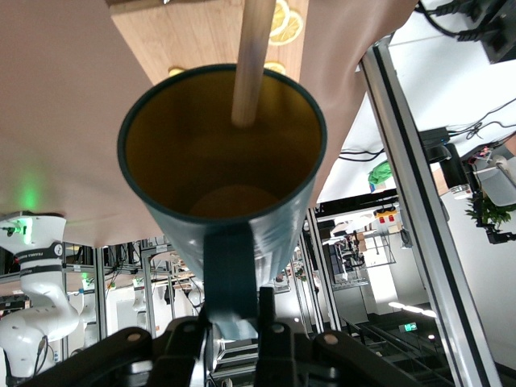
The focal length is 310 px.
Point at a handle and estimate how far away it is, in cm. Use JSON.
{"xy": [243, 104], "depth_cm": 14.8}
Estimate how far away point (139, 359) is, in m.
0.105
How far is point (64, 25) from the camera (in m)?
0.374
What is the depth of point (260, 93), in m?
0.148
